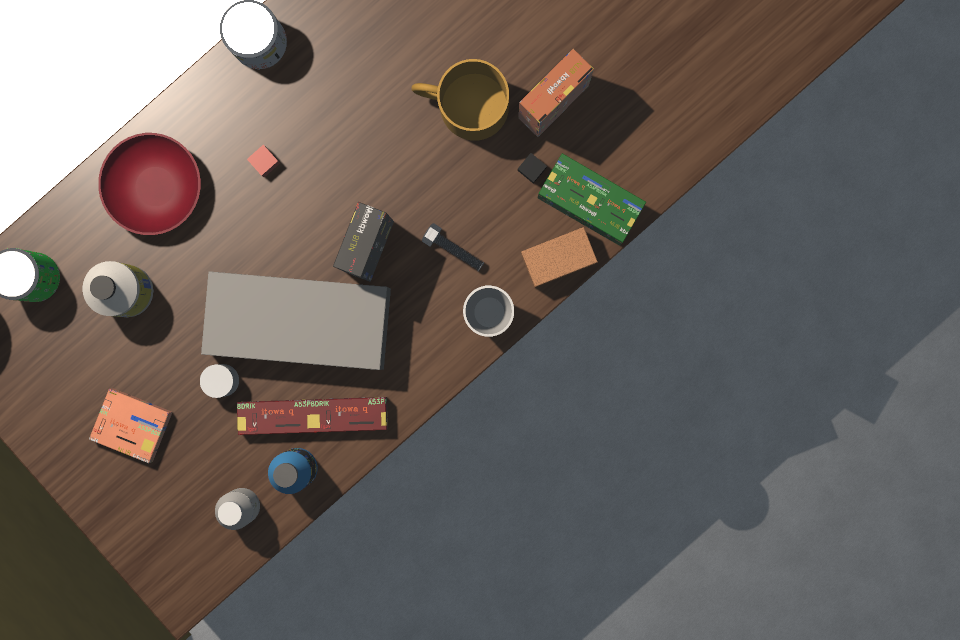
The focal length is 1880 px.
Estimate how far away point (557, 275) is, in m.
2.445
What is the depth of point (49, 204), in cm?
251.0
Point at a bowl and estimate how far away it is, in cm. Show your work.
Location: (149, 183)
Edges: (98, 184), (199, 184)
Size in pixels = 199 - 98 = 101 px
Actual size ≈ 13.1 cm
Distance = focal length × actual size / size in pixels = 1880 × 13.1 / 101 = 243.8 cm
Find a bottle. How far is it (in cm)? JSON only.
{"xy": [237, 508], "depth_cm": 238.9}
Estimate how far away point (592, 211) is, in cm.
242.2
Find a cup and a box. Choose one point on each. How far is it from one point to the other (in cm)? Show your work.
Cup: at (488, 311), depth ≈ 249.6 cm
Box: at (296, 320), depth ≈ 242.2 cm
Offset across the image ≈ 24.7 cm
Depth offset = 249.6 - 242.2 = 7.4 cm
Distance = √(offset across the image² + depth offset²) = √(24.7² + 7.4²) = 25.8 cm
